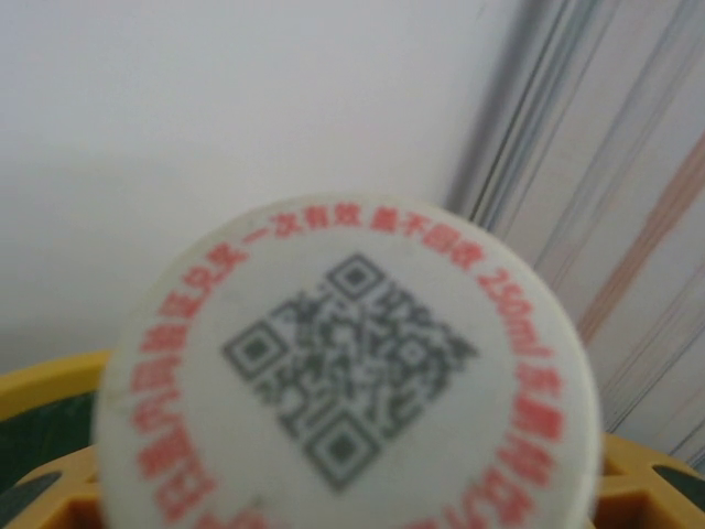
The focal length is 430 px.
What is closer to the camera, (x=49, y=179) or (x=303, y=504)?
(x=303, y=504)

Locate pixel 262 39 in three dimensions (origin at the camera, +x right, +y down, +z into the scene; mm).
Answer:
(-82, -213, 408)

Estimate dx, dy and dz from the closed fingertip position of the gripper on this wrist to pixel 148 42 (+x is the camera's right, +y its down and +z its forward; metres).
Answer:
(-0.163, -0.212, 0.250)

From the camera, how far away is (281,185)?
526 millimetres

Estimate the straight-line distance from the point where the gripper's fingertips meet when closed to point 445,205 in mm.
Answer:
781

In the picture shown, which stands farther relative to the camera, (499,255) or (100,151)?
(100,151)

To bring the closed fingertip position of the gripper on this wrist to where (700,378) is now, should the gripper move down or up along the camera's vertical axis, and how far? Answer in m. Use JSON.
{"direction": "down", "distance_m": 0.134}

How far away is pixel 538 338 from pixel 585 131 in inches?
27.75

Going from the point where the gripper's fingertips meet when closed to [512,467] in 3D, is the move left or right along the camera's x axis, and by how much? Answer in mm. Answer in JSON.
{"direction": "right", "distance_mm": 19}

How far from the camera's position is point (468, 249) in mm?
69

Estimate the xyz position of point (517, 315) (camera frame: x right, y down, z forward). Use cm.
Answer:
(2.4, 0.8, 6.2)

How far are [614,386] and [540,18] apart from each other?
59.9cm

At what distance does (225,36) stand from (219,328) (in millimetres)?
395

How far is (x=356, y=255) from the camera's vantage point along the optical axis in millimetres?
68

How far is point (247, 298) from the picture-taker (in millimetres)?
64

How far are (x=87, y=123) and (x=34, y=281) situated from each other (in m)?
0.154

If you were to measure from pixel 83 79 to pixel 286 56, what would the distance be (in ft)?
0.627

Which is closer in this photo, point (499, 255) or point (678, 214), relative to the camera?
point (499, 255)

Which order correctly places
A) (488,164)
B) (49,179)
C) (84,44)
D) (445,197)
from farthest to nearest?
(445,197)
(488,164)
(49,179)
(84,44)

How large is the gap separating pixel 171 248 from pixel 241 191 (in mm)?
100

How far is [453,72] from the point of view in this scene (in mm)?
632

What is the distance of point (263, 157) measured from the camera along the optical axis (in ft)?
1.587

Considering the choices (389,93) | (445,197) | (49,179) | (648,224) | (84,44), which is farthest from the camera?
(445,197)

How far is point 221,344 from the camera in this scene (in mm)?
61

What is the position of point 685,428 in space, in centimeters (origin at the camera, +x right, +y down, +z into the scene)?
(50.8, 25.0, 63.9)

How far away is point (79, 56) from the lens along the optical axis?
319 mm

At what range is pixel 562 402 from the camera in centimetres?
5.6
